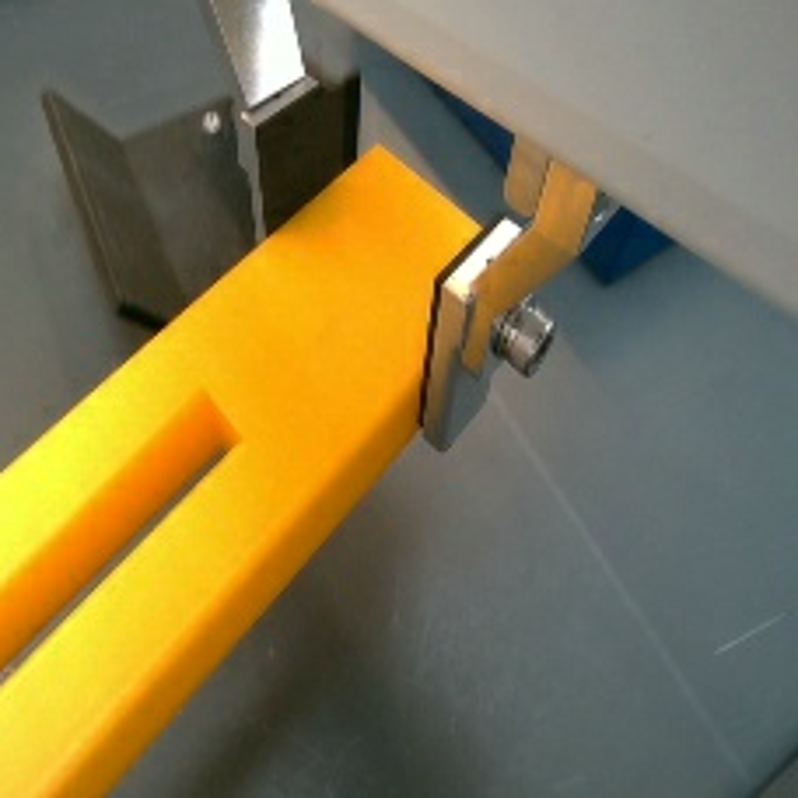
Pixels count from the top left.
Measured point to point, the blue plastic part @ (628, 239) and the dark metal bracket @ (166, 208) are 21.5cm apart.
